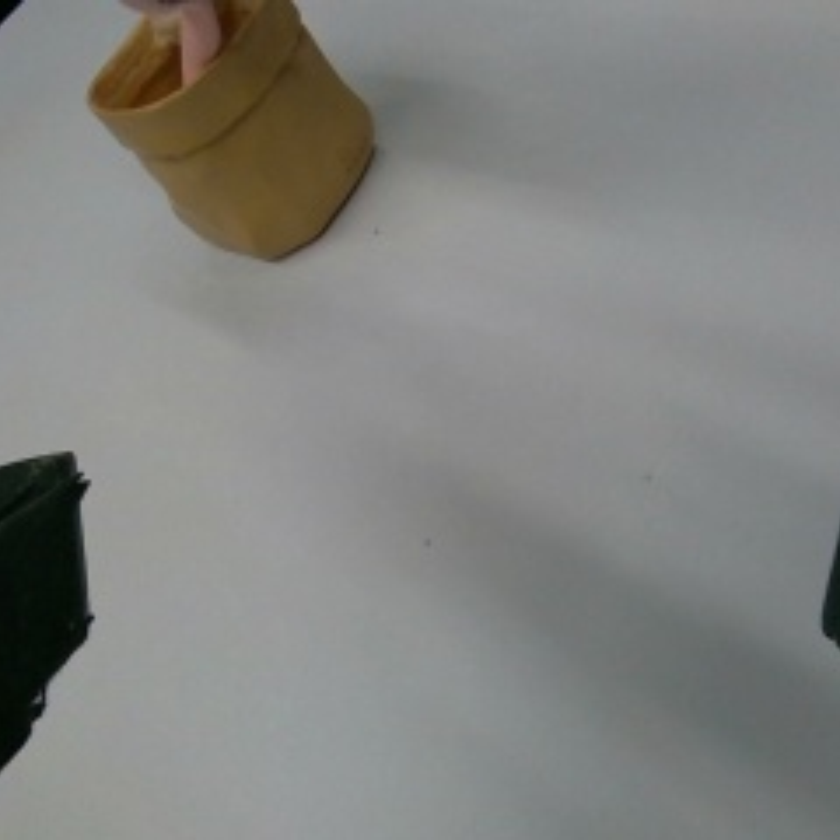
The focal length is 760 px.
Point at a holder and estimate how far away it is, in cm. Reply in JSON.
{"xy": [236, 124], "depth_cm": 25.0}
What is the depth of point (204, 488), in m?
0.255
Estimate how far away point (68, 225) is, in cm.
38.0
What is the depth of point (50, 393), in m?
0.315
